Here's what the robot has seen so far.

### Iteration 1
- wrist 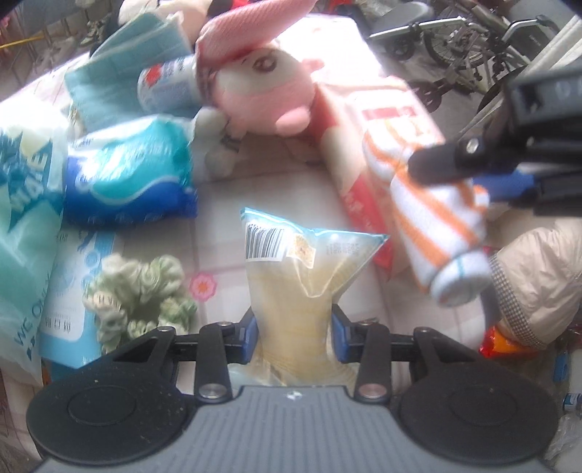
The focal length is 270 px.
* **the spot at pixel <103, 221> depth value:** 18.2 cm
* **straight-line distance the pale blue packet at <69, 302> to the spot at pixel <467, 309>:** 36.5 cm
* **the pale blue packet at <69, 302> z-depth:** 16.1 cm
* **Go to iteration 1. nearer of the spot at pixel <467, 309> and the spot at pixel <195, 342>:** the spot at pixel <195, 342>

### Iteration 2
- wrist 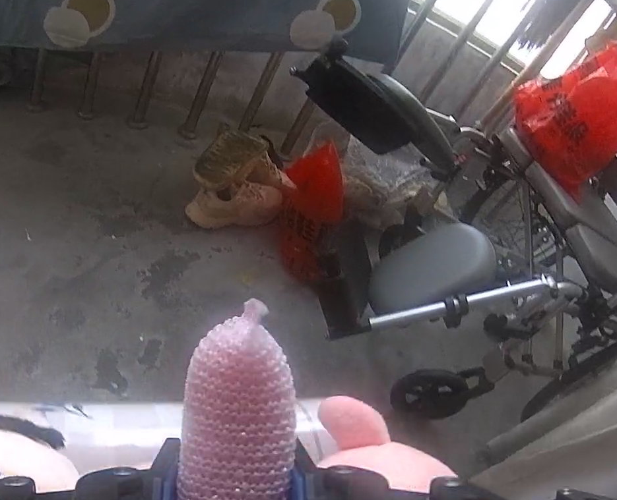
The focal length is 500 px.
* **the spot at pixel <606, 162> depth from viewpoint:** 87.9 cm
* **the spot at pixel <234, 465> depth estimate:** 9.9 cm

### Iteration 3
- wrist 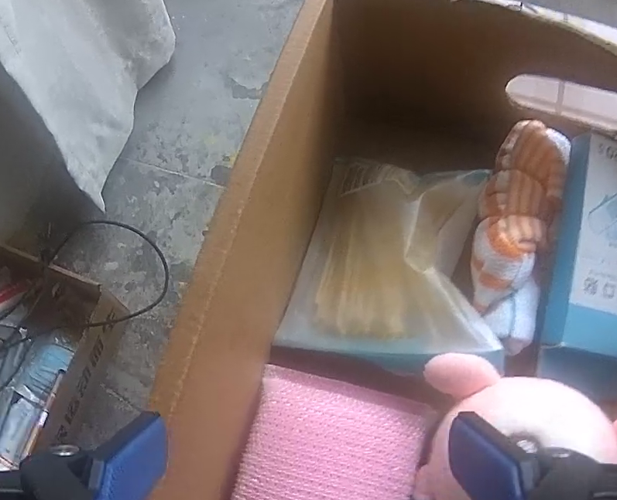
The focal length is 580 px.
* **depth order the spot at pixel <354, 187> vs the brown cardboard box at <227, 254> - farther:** the spot at pixel <354, 187>

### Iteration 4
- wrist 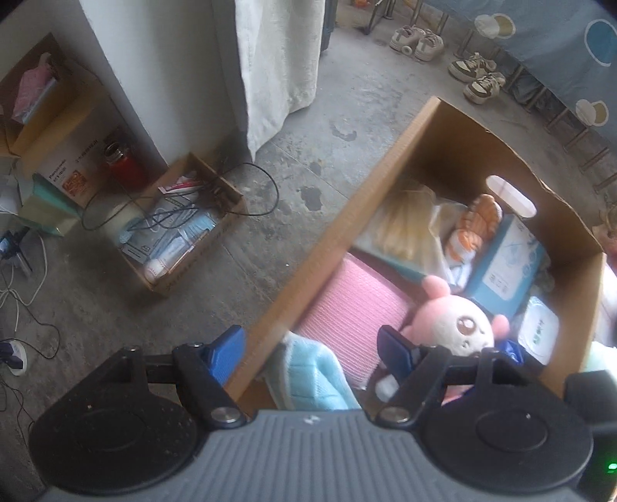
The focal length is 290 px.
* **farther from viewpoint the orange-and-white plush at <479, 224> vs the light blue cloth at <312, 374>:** the orange-and-white plush
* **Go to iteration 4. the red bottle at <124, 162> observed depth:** 56.6 cm
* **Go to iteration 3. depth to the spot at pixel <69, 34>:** 63.1 cm
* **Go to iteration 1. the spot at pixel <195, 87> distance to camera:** 20.2 cm
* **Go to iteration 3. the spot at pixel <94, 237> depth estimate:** 77.5 cm
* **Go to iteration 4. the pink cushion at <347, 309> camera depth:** 25.8 cm
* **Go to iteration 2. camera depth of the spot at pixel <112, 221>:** 97.9 cm
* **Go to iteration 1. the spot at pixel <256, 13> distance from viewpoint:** 14.9 cm
